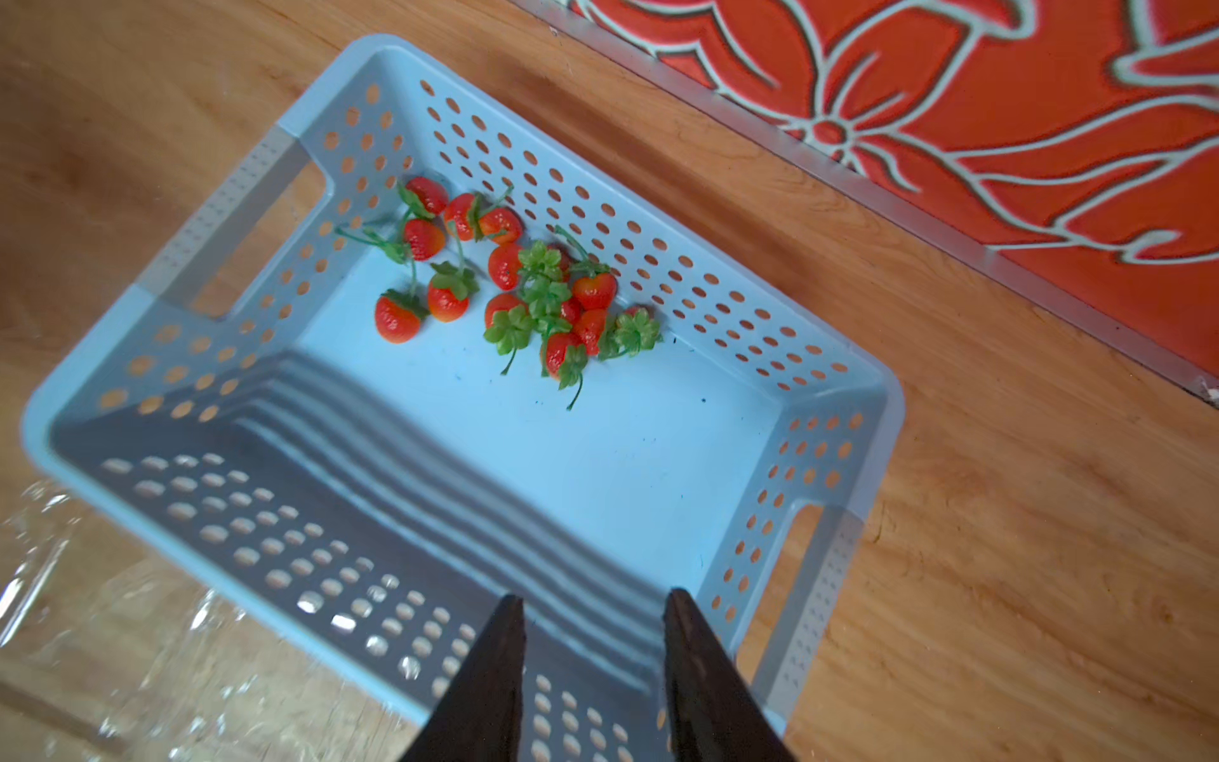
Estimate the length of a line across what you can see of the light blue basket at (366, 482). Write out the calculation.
True size ≈ 30.7 cm
Edges: (182, 228), (813, 654)
Size in pixels = sqrt((813 - 182)^2 + (654 - 228)^2) = 761 px
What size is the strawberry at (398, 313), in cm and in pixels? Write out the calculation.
True size ≈ 2.8 cm
Edges: (386, 339), (408, 294)
Size in pixels = sqrt((408 - 386)^2 + (339 - 294)^2) = 50 px
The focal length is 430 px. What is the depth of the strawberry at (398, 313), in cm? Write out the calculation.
Depth = focal length * true size / size in pixels = 430 * 2.8 / 50 = 24.1 cm
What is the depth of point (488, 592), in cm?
23.7
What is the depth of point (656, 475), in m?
0.258
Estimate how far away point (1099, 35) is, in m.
0.229
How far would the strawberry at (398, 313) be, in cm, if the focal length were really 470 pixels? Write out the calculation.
Depth = focal length * true size / size in pixels = 470 * 2.8 / 50 = 26.3 cm
